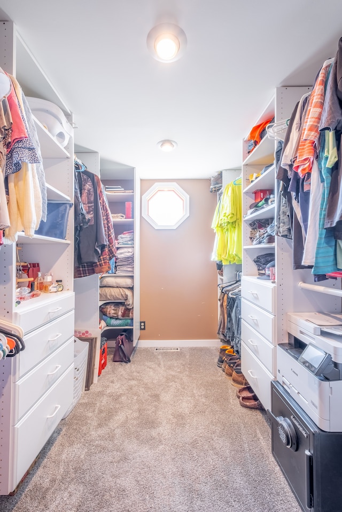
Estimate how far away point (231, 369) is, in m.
2.08
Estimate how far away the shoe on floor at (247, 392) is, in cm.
174.3
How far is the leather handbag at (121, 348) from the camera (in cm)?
240.4
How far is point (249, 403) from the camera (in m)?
1.64
